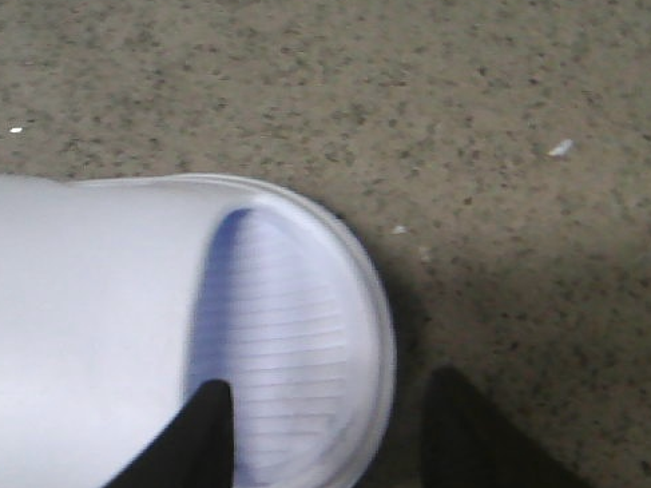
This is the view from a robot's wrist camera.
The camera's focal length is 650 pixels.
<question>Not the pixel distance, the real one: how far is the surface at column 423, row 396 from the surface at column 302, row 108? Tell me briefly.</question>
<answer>Roughly 104 millimeters in a straight line.</answer>
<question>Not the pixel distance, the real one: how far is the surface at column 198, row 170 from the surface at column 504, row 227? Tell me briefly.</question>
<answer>Roughly 104 millimeters in a straight line.</answer>
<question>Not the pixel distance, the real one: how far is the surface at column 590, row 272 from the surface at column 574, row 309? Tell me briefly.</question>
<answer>Roughly 12 millimeters in a straight line.</answer>
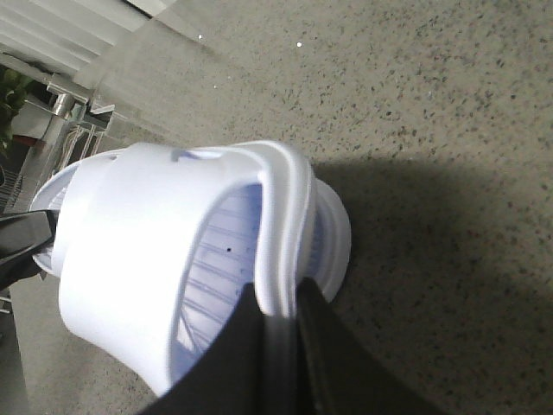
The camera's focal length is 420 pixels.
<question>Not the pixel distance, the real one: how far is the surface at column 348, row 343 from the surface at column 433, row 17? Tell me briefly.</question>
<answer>Roughly 208 millimeters in a straight line.</answer>
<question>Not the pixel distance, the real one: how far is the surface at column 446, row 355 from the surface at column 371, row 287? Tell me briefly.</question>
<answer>Roughly 46 millimeters in a straight line.</answer>
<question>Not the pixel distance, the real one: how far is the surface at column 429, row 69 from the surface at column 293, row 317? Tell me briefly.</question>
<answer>Roughly 174 millimeters in a straight line.</answer>
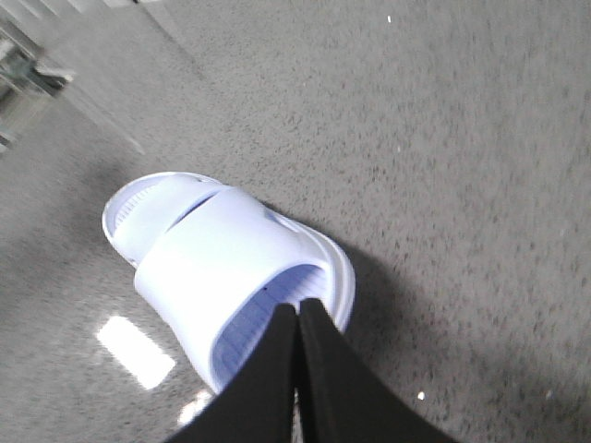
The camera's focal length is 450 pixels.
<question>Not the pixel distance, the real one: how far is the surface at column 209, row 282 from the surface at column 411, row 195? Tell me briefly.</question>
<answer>Roughly 159 millimeters in a straight line.</answer>
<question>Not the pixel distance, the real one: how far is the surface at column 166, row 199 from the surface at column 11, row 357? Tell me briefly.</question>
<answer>Roughly 259 millimeters in a straight line.</answer>
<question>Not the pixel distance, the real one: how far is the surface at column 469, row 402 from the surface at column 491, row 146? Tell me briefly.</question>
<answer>Roughly 167 millimeters in a straight line.</answer>
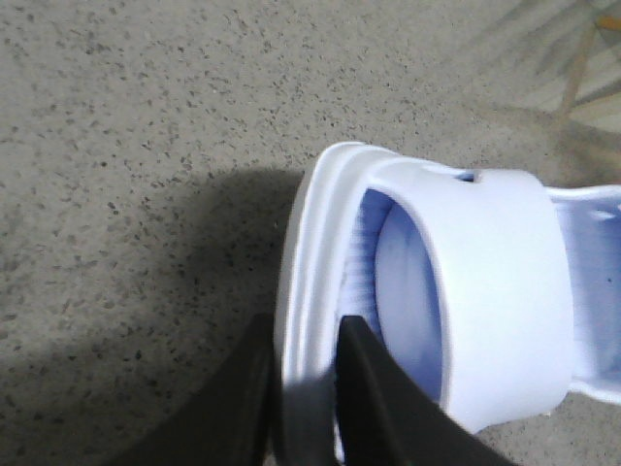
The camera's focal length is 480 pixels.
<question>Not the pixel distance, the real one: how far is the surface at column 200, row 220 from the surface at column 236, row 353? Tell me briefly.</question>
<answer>Roughly 96 millimeters in a straight line.</answer>
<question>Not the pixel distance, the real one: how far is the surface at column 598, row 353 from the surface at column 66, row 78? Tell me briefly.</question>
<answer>Roughly 230 millimeters in a straight line.</answer>
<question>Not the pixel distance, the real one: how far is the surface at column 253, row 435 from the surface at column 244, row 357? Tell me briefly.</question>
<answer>Roughly 24 millimeters in a straight line.</answer>
